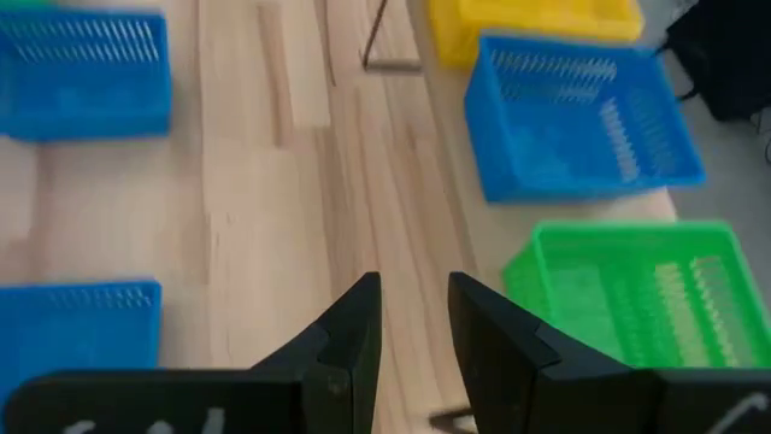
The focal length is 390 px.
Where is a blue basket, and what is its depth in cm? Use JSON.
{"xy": [576, 127], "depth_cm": 32.6}
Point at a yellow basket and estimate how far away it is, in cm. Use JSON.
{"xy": [606, 19], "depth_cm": 30.8}
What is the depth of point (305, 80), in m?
0.454
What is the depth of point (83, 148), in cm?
36.5
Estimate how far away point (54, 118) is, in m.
0.322
